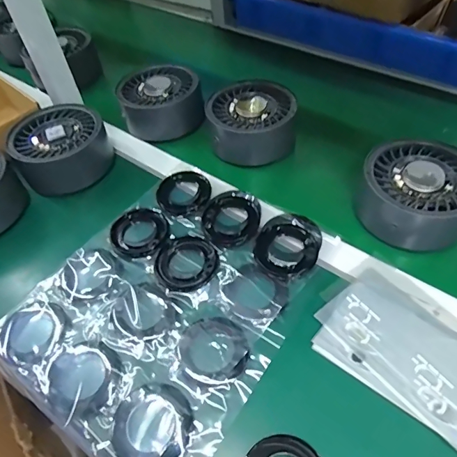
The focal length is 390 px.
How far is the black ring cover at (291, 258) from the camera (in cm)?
49.1
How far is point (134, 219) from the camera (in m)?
0.518
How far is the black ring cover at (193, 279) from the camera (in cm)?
48.8
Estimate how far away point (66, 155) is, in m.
0.575
